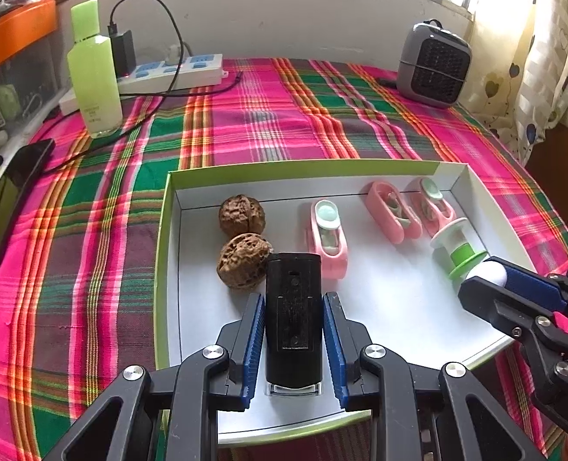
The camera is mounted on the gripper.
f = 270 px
- Could you tell me how far apart the power strip at (170, 71) and the shallow white box at (163, 224) really are?
- 0.274 meters.
- Please report the distance between the lens and the grey heater at (433, 64).
- 0.296 meters.
- Out of the green bottle at (92, 69) and the black rectangular block at (292, 318), which one is the farther away?
- The green bottle.
- Using depth, how far is the grey heater at (433, 64) from the green bottle at (92, 69)?
- 0.436 meters.
- Depth estimate for the shallow white box at (163, 224), please.
- 0.132 meters.
- So how far away from us is the power strip at (170, 71) in this picture?
- 0.286 meters.
